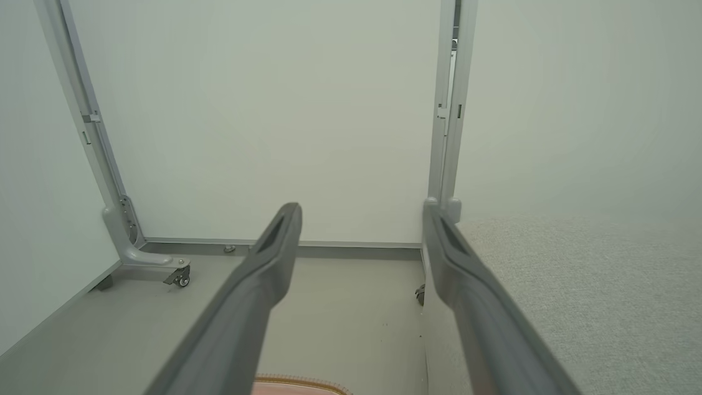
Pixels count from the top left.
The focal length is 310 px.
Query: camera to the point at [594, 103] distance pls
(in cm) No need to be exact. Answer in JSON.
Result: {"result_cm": 73}
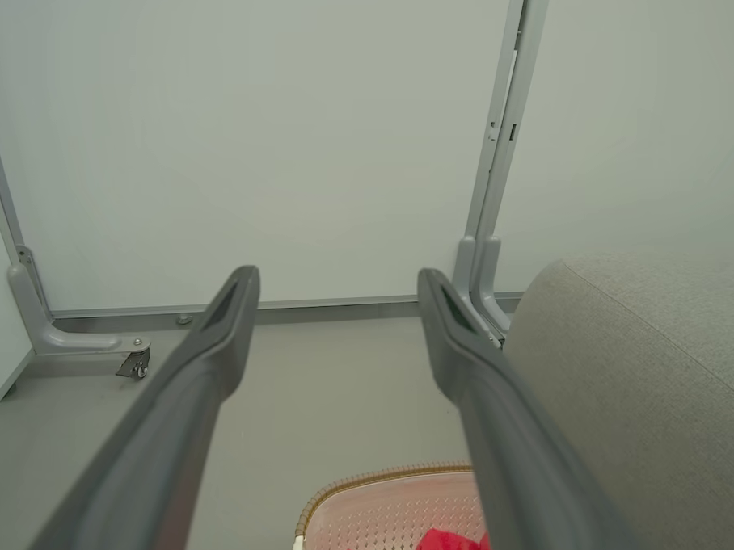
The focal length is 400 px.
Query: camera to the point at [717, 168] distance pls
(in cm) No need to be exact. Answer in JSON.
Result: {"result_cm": 104}
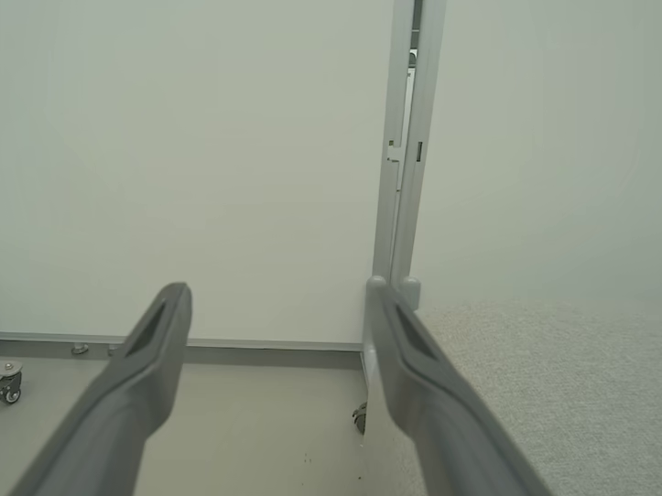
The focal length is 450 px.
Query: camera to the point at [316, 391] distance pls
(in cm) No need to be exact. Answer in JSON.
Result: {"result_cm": 93}
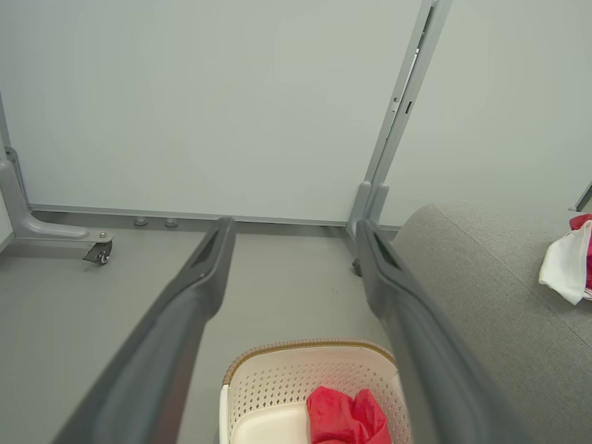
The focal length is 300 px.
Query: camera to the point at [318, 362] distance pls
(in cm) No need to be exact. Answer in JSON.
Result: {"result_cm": 53}
